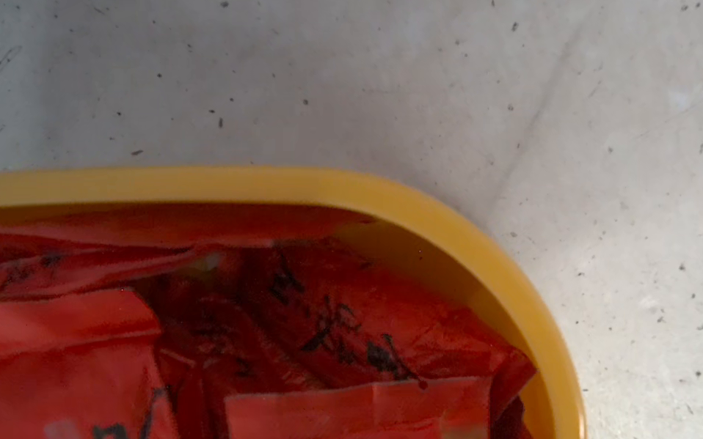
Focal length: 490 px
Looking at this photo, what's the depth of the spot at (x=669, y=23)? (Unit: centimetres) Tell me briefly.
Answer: 12.0 centimetres.
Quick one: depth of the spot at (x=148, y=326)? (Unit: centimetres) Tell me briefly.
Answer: The spot at (x=148, y=326) sits about 10.8 centimetres away.
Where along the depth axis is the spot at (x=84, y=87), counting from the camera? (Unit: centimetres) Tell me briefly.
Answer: About 17.9 centimetres.
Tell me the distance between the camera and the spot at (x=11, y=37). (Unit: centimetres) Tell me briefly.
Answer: About 18.4 centimetres from the camera.
